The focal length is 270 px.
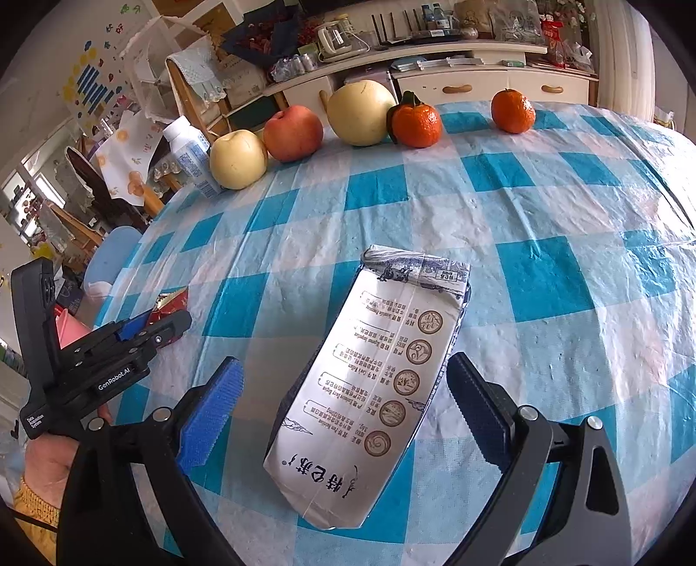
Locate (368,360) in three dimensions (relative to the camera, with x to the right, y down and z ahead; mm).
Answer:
(11, 33, 114)

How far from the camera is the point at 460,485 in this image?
87 millimetres

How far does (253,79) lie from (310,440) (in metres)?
1.626

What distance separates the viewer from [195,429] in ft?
0.219

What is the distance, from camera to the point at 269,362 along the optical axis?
0.161 meters

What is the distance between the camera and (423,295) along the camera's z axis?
12.0 cm

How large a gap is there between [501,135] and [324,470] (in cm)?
32.3

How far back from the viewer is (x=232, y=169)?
0.287 meters

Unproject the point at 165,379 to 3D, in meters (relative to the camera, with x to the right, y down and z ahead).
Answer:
(-0.154, 0.082, 0.182)

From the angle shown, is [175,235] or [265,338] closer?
[265,338]

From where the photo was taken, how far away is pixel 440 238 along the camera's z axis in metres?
0.170

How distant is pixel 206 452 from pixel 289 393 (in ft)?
0.167

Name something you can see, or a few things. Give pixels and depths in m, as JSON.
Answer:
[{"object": "red wrapper", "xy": [172, 300], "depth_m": 0.207}]

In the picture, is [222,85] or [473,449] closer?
[473,449]

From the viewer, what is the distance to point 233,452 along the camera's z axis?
0.130 meters

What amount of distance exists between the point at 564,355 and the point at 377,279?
111 mm

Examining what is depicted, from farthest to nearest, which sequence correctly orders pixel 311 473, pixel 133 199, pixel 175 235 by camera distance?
pixel 133 199 → pixel 175 235 → pixel 311 473

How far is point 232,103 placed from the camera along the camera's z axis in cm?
118.9
